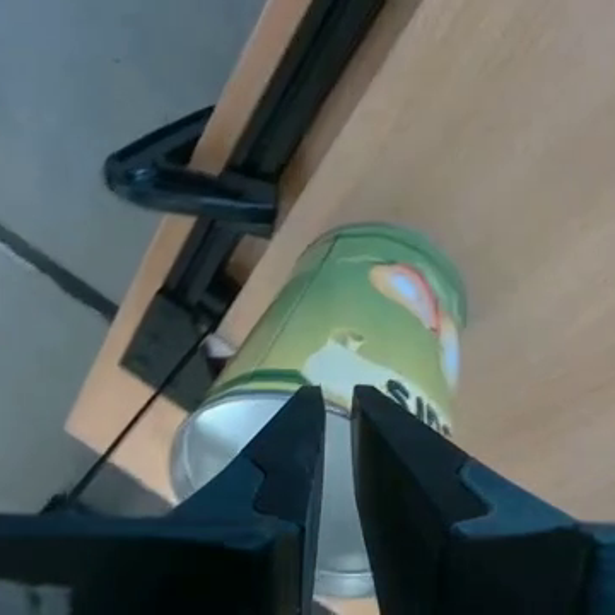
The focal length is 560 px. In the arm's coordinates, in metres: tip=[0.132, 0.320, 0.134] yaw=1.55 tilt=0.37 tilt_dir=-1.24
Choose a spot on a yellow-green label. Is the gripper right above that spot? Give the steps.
Yellow-green label: at (359, 325)
Going straight down, the gripper lands at: (366, 340)
Offset right in the picture ≈ -0.003 m
Offset up in the picture ≈ 0.001 m
Picture right, in the arm's axes = (cos(yaw), sin(yaw)) = (cos(1.55), sin(1.55)) = (0.021, 1.000)
Picture up, in the arm's axes = (-sin(yaw), cos(yaw)) = (-1.000, 0.021)
Move = offset right × picture right + offset up × picture up = -0.003 × (0.021, 1.000) + 0.001 × (-1.000, 0.021) = (-0.001, -0.003) m
New position = tip + move = (0.132, 0.320) + (-0.001, -0.003) = (0.131, 0.317) m
Distance to move = √((-0.001)² + (-0.003)²) = 0.003 m
Lined up (within 0.02 m)? 0.003 < 0.02, so yes
